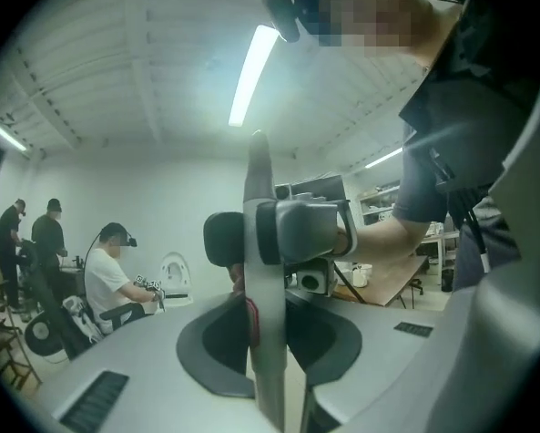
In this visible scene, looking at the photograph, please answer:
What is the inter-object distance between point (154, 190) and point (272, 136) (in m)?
2.215

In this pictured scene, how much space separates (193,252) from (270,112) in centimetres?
236.2

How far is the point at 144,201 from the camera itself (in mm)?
1532

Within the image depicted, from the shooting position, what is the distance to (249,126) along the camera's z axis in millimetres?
2063

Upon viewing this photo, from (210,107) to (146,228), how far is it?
193.2 cm

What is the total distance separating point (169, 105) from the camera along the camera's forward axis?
1.312 meters

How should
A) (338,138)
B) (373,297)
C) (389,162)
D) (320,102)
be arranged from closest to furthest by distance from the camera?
(373,297)
(320,102)
(338,138)
(389,162)

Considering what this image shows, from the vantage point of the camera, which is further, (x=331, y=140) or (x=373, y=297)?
(x=331, y=140)

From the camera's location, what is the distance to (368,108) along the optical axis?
5.604 feet

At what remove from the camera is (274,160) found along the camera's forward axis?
266.3cm

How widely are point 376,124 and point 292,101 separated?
6.029ft

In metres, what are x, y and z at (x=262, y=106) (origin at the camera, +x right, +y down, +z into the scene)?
(-0.095, -1.618, 1.698)

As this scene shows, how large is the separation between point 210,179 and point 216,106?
1093 mm

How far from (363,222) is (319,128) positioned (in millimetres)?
2870

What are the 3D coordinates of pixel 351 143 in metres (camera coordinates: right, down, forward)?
(1.910, -1.692, 2.723)

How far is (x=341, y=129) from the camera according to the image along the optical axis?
2.323 m

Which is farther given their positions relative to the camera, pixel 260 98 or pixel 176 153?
pixel 176 153

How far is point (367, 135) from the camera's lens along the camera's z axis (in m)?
2.408

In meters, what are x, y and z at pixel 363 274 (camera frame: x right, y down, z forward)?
(0.565, 0.349, 0.701)

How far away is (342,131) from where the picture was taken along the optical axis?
237.7 centimetres

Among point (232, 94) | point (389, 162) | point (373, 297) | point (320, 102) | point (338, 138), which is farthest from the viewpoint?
point (389, 162)

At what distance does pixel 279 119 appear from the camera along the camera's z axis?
2014 millimetres

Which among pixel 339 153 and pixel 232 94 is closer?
pixel 232 94
